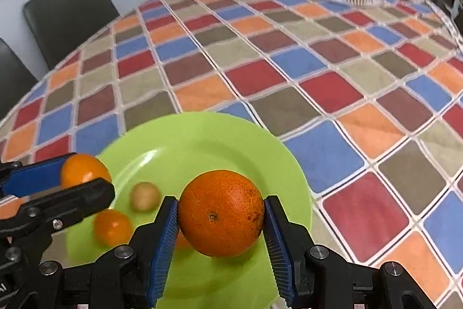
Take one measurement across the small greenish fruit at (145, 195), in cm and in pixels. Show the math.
Real span ≈ 2.8 cm
Opposite edges: (145, 181), (145, 213)
Apparent span = 213 - 181 = 32 px
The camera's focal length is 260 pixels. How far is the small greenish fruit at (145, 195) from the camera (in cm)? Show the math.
Depth = focal length × real span / apparent span = 260 × 2.8 / 32 = 22.8 cm
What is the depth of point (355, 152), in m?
0.245
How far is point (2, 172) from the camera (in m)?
0.121
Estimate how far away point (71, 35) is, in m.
0.852
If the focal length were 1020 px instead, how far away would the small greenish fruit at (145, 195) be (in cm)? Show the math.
Depth = focal length × real span / apparent span = 1020 × 2.8 / 32 = 89.2 cm
